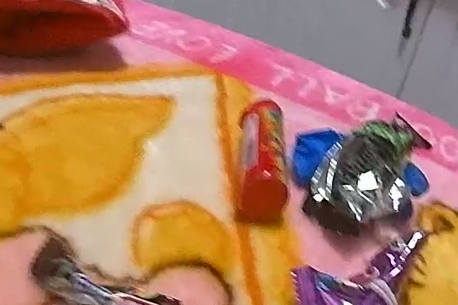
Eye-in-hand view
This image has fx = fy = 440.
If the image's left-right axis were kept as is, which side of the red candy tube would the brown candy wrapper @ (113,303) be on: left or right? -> left
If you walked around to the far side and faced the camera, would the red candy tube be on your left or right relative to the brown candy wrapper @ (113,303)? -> left
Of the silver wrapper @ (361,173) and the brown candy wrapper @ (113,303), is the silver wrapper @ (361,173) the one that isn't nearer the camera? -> yes
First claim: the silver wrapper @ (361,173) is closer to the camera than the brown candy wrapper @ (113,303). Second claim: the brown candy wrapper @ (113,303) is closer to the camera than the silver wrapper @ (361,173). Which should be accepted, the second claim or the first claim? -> the second claim
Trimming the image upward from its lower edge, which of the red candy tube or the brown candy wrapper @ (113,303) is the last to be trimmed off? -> the red candy tube
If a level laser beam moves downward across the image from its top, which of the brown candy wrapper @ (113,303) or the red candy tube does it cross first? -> the red candy tube
